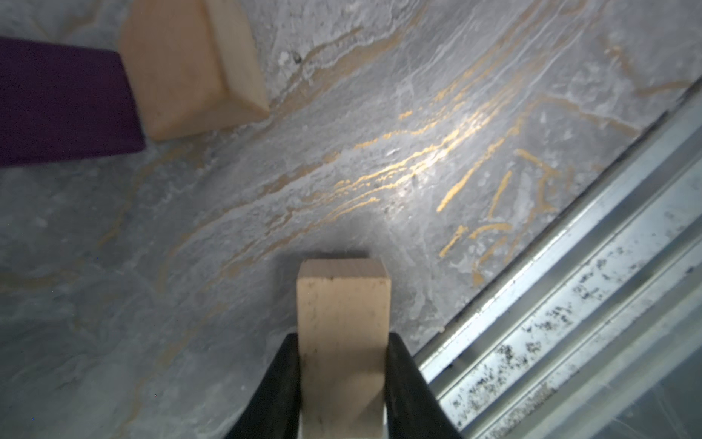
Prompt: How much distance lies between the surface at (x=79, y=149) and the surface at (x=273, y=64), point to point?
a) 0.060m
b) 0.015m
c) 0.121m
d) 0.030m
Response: a) 0.060m

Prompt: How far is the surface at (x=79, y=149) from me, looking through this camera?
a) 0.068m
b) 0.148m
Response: a) 0.068m

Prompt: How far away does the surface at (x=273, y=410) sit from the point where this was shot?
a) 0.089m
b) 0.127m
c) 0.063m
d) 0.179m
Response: c) 0.063m

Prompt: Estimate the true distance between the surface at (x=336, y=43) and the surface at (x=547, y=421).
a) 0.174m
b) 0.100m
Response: a) 0.174m

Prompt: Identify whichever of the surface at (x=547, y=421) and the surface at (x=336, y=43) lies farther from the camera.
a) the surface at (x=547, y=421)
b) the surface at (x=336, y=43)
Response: a) the surface at (x=547, y=421)

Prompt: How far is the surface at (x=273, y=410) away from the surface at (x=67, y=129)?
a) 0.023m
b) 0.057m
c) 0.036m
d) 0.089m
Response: d) 0.089m

